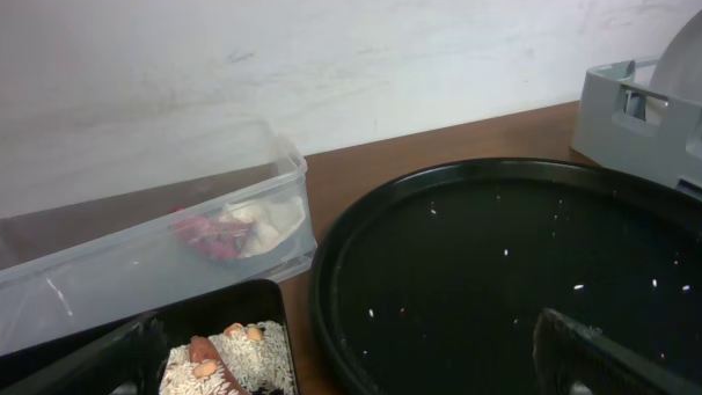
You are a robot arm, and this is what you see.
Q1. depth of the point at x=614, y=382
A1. 67 millimetres

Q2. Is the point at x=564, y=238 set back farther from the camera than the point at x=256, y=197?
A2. yes

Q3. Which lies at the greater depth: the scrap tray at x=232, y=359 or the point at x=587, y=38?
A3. the point at x=587, y=38

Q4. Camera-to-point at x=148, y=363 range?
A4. 88 millimetres

